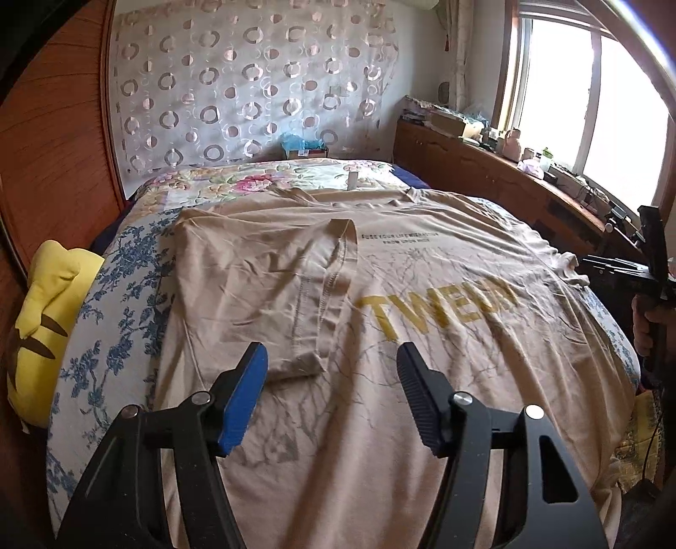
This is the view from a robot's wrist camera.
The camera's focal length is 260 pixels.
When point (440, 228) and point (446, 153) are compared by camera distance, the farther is point (446, 153).
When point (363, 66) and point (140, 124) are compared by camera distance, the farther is point (363, 66).
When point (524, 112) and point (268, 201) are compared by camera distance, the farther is point (524, 112).
